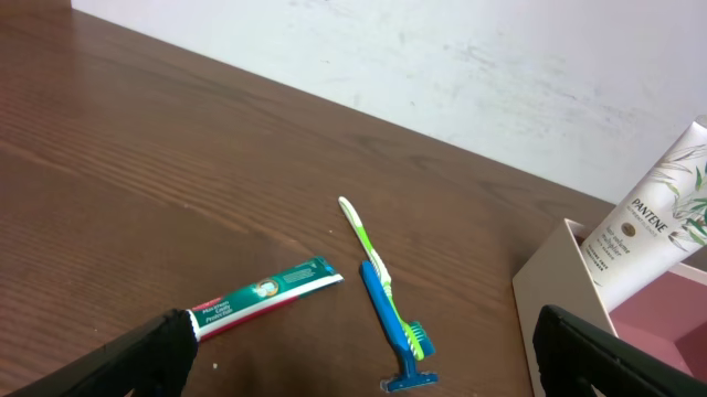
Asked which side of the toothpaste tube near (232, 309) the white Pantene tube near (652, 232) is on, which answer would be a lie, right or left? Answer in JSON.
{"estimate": "left"}
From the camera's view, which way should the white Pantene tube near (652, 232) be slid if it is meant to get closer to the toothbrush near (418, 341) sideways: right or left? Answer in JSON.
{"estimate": "left"}
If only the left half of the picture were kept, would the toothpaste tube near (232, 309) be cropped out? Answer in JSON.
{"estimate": "no"}
